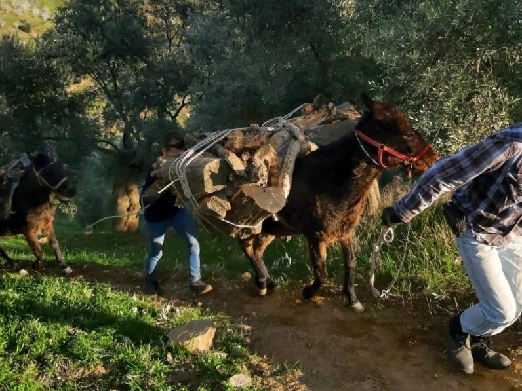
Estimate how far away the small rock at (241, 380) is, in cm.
421.5
